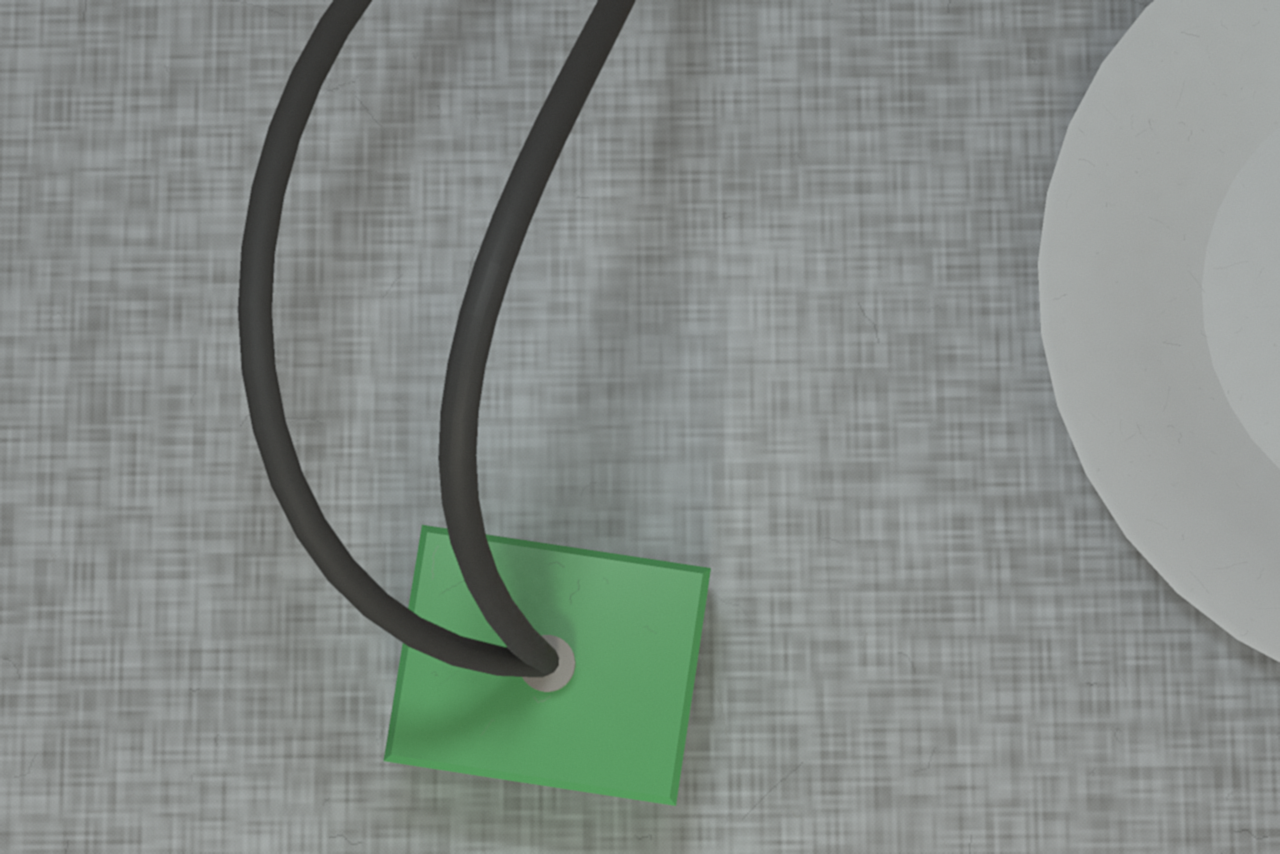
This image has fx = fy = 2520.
The spot at <502, 679> lies at roughly 66.2 cm from the camera.
The spot at <271, 507> lies at roughly 72.6 cm from the camera.
The spot at <471, 846> is at a depth of 71.3 cm.
Judging by eye, the spot at <884, 37> is 74.3 cm from the camera.
The camera is separated from the spot at <1217, 467> by 71.6 cm.
The spot at <728, 625> lies at roughly 72.1 cm from the camera.
